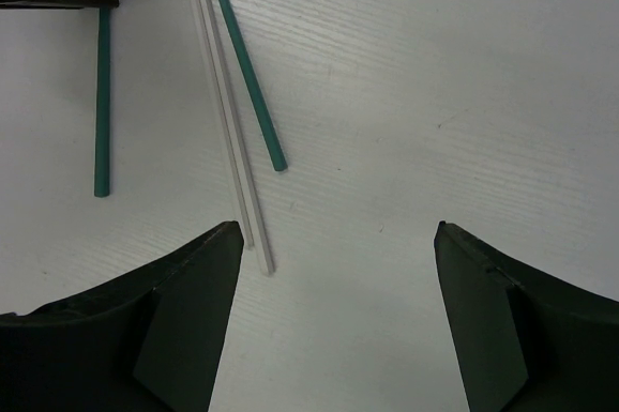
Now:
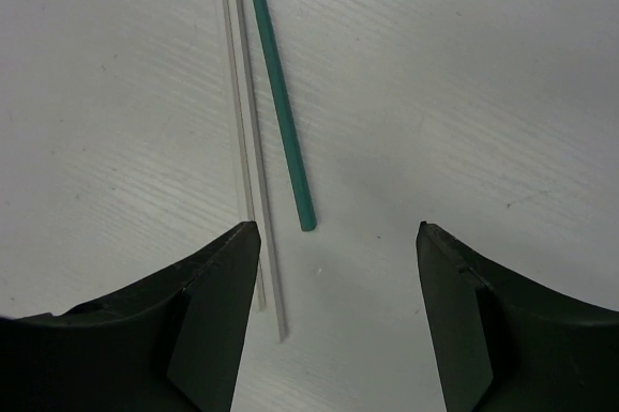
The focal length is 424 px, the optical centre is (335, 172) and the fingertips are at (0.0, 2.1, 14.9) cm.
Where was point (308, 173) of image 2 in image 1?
[275, 124]
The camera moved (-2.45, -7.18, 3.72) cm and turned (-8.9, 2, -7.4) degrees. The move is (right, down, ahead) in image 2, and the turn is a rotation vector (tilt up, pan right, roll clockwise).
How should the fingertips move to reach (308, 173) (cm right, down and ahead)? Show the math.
Same point in image 1: (275, 124)
Lens distortion: small
With the camera's turn undone = (275, 124) rotated by (8.9, -2, 7.4) degrees = (269, 47)
Parallax in y = 47 - 173 = -126 px
Pixels from centre = 47 - 172 = -125 px
Depth = (focal length · move down - pixels from centre · move ahead) / parallax = (424 · (-7.18) - (-125) · 3.72) / (-126) = (-3044.32 - (-465)) / (-126) = -2579.32 / (-126) = 20.5 cm
Right of the camera = (x - centre x) · depth / focal length = (308 - 335) · 20.5 / 424 = -1.3 cm
Down from the camera = (y - centre y) · depth / focal length = (173 - 172) · 20.5 / 424 = 0.0 cm
Offset = (right, down, depth) - fingertips = (-1.3, 0.0, 20.5) - (0.0, 2.1, 14.9) = (-1.3, -2.1, 5.6) cm
Between the fingers? no
